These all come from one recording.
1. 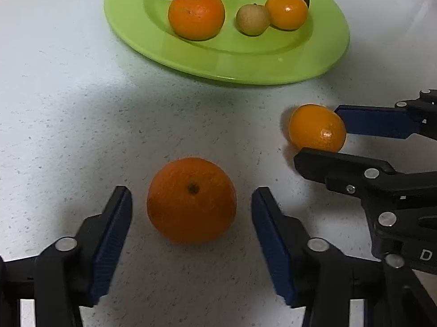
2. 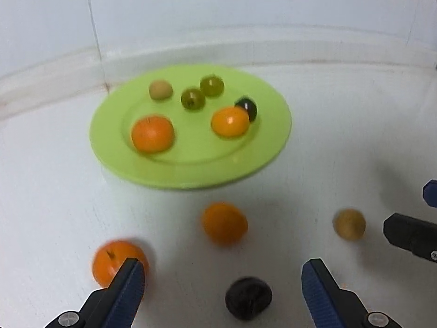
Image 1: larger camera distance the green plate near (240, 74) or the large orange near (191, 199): green plate
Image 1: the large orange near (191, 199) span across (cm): 3.8
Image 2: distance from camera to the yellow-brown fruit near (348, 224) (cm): 21.0
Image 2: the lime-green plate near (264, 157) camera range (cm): 25.8
